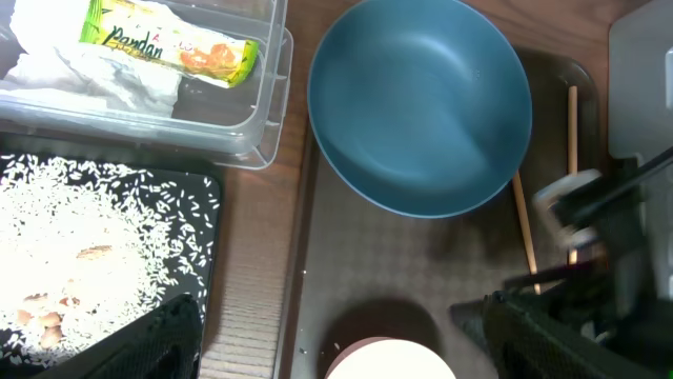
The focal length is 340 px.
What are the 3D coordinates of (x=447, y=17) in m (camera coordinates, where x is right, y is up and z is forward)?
(0.101, 0.161, 0.316)

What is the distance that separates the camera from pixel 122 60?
0.918ft

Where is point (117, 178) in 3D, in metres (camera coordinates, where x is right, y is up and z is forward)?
(-0.190, 0.010, 0.290)

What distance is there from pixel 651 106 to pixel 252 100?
390 millimetres

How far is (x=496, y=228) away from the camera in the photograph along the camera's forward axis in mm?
340

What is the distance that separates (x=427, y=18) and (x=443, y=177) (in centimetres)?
15.1

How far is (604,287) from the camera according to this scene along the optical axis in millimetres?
187

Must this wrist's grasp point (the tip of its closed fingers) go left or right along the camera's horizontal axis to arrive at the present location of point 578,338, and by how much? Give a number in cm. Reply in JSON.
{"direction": "right", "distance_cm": 4.7}

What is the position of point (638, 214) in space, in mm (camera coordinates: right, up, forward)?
(160, -13, 180)

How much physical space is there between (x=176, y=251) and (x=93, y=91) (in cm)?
14.3

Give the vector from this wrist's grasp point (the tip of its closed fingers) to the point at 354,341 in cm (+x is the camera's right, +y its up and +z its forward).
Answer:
(1.5, -10.2, 21.1)

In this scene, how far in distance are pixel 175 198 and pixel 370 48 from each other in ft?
0.74

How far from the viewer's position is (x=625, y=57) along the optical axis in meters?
0.37

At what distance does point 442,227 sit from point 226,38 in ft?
0.87

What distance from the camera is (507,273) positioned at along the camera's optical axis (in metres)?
0.34

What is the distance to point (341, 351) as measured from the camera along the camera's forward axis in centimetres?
30.3

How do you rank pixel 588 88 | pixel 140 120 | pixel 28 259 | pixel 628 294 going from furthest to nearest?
pixel 588 88 → pixel 28 259 → pixel 140 120 → pixel 628 294

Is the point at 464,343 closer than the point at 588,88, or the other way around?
the point at 464,343

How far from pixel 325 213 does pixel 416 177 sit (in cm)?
9.5

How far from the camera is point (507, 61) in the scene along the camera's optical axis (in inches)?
12.25

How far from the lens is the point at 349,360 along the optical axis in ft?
0.84

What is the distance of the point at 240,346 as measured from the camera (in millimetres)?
292

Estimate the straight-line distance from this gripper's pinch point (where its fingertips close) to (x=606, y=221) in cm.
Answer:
16.6

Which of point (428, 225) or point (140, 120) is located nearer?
point (140, 120)

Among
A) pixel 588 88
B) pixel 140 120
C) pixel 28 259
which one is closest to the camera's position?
pixel 140 120

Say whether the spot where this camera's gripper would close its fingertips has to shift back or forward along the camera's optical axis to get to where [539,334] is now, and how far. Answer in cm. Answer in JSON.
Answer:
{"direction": "back", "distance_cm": 2.6}

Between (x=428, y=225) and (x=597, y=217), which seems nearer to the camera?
(x=597, y=217)
